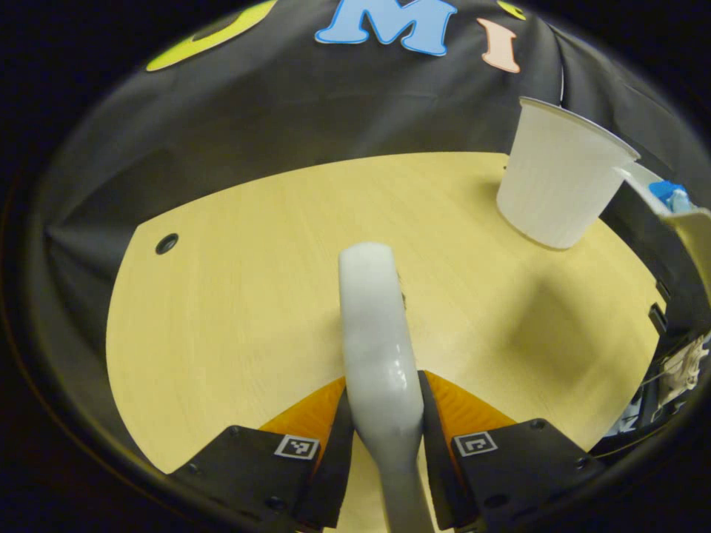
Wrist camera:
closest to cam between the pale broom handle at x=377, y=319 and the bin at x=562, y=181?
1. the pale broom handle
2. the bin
1. the pale broom handle

